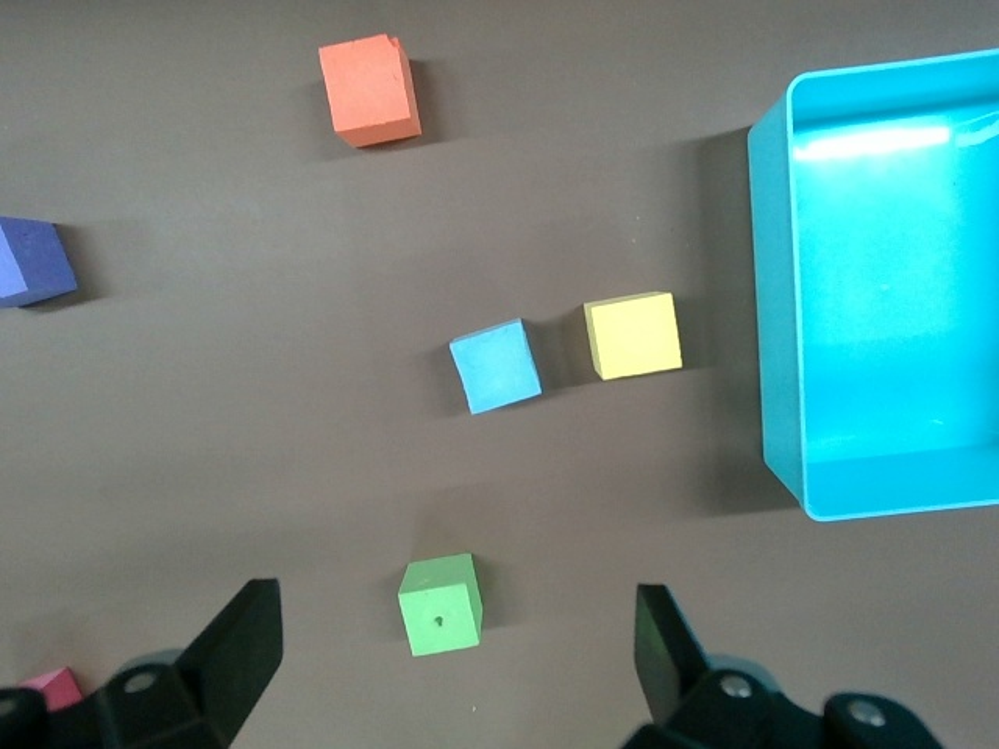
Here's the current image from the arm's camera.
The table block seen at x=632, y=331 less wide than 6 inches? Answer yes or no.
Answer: yes
